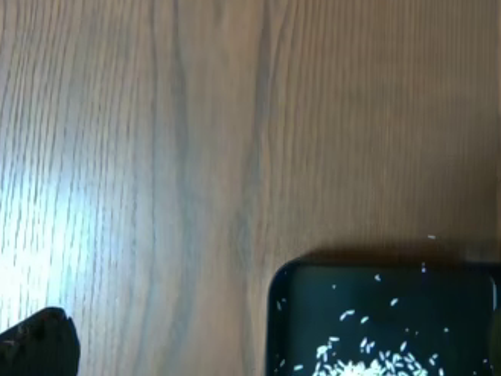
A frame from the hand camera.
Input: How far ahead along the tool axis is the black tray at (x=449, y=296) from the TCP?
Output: 21.6 cm
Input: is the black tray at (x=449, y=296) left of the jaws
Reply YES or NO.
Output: NO
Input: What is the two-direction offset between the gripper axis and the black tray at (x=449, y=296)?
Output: right: 12.8 cm, down: 18.3 cm
